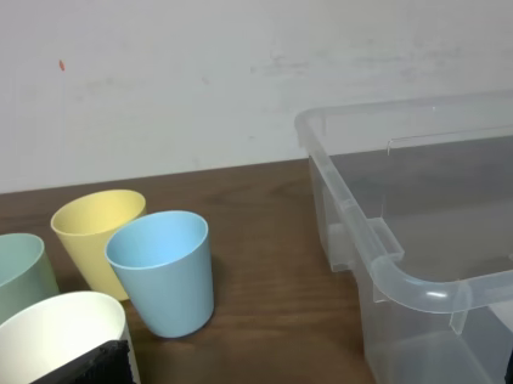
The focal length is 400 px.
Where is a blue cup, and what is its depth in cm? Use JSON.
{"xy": [180, 261], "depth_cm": 28.0}
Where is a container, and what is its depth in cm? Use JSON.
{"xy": [501, 238], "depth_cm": 41.2}
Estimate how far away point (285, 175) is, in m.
0.58
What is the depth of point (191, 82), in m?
0.54
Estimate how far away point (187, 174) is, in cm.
59.6
